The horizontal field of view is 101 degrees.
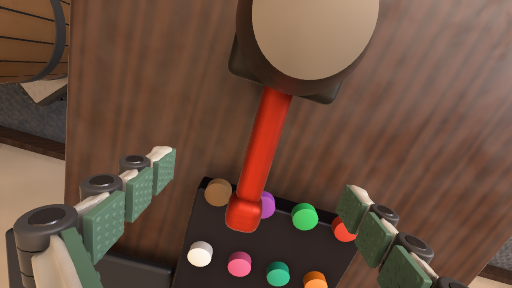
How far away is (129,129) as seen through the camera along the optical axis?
25.2 cm

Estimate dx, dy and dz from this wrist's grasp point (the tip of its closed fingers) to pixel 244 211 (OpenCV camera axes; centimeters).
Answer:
(-1.1, 2.8, 2.0)

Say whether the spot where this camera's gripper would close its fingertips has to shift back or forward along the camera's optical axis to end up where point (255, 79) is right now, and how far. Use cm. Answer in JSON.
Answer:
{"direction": "back", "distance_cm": 2.0}

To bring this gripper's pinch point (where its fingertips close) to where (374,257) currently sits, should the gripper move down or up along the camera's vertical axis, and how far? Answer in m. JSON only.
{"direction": "down", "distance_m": 0.031}

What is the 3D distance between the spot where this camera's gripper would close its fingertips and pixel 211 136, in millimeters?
123

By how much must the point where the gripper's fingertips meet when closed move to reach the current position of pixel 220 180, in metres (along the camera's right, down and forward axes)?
(-0.040, 0.014, 0.082)

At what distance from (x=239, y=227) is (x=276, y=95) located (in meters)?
0.107

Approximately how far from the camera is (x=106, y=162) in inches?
10.46

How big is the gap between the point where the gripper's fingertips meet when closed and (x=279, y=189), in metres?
0.133

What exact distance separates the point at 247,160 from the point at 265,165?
0.014 meters

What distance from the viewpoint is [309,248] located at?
262 mm

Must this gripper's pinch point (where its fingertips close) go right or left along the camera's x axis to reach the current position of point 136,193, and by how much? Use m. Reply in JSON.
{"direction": "left", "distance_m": 0.058}

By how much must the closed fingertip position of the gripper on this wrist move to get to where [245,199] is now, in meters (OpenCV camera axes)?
(-0.011, 0.020, 0.026)

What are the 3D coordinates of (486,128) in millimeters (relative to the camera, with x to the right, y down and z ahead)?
(262, -18, 243)

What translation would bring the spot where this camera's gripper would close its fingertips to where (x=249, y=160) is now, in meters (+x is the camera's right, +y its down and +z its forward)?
(-0.007, -0.013, 0.015)

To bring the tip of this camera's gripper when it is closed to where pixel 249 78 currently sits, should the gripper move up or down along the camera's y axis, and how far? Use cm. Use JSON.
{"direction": "up", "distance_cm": 6.5}

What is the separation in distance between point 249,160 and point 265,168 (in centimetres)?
1.4

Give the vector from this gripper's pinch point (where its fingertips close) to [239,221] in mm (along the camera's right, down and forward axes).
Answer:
(-15, 36, 22)

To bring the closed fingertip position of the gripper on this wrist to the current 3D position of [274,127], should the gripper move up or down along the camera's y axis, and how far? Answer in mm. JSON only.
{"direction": "up", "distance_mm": 37}

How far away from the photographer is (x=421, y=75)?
22.6 cm
